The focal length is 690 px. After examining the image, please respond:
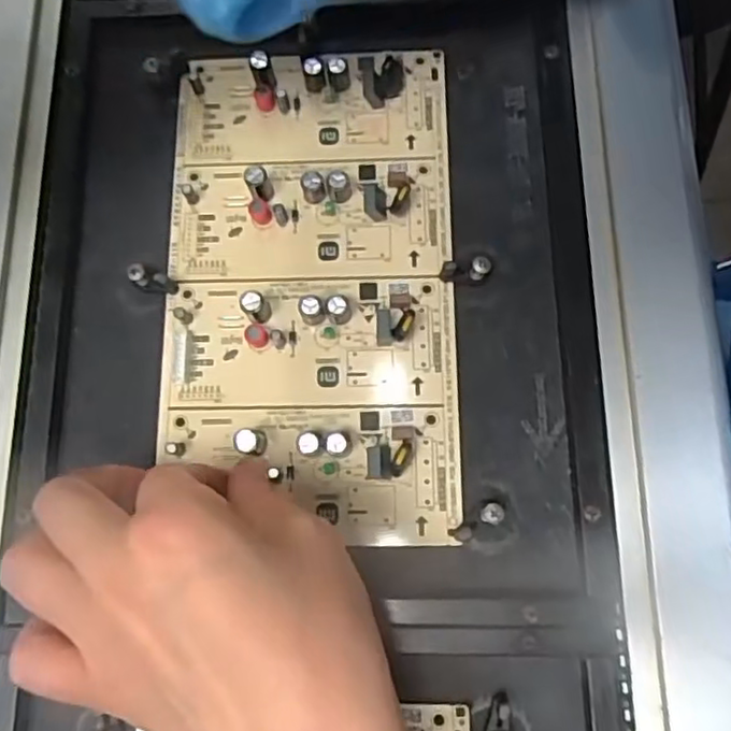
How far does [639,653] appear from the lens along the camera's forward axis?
0.875ft

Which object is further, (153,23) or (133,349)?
(153,23)

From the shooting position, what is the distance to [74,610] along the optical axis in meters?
0.211

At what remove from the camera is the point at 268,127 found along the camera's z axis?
0.322 meters

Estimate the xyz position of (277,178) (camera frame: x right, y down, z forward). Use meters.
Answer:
(-0.041, -0.086, 0.316)

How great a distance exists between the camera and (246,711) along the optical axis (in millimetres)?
185

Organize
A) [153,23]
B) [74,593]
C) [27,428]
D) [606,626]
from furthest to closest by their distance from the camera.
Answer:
1. [153,23]
2. [27,428]
3. [606,626]
4. [74,593]

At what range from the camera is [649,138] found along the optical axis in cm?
33.0

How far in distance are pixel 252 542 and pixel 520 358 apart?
147mm

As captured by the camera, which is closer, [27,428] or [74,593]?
[74,593]

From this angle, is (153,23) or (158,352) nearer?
(158,352)

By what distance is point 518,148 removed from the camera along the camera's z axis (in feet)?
1.041

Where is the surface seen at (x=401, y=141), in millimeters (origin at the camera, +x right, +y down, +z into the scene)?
(16, -104, 317)

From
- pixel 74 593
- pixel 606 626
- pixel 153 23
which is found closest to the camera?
pixel 74 593

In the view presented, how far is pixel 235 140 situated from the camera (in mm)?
321

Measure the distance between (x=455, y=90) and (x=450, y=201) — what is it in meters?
0.056

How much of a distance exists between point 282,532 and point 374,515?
0.078 metres

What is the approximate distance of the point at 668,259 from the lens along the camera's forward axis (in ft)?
1.046

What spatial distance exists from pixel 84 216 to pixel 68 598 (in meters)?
0.179

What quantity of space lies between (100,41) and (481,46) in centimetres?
18.4

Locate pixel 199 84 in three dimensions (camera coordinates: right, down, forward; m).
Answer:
(-0.079, -0.133, 0.322)

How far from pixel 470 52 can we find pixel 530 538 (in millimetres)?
221

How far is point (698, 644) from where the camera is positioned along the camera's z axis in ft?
0.857
